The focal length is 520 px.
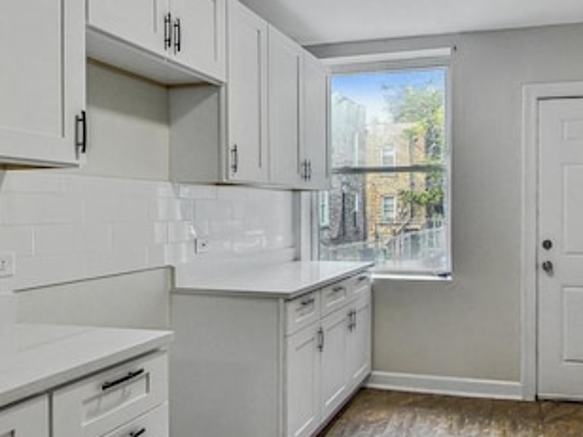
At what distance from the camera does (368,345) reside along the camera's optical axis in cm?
359

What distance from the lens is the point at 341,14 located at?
128 inches

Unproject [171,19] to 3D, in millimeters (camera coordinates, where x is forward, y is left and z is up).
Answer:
(2229, 450, 796)

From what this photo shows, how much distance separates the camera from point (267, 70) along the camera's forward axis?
9.61 ft

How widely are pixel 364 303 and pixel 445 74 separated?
5.61ft

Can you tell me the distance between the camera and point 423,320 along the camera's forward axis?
353cm

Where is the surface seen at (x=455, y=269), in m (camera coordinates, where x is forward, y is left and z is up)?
(3.44, -1.14, -0.35)

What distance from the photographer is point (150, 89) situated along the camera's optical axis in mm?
2622

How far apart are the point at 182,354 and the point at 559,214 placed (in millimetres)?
2391

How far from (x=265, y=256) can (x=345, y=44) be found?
163cm

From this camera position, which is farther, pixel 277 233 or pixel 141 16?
pixel 277 233

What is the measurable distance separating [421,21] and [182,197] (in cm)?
186

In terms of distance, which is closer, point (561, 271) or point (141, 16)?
point (141, 16)

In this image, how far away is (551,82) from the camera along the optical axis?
3.13 metres

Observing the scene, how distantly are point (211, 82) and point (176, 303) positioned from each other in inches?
42.1

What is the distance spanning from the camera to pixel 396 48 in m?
3.59

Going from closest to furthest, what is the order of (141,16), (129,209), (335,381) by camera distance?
(141,16), (129,209), (335,381)

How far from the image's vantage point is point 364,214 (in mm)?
3849

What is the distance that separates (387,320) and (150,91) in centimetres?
213

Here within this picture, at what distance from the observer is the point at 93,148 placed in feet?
7.65

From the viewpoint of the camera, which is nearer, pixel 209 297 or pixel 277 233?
pixel 209 297

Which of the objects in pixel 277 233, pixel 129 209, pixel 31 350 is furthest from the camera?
pixel 277 233

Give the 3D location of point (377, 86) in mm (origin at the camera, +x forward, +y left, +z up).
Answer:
(3806, -660, 984)
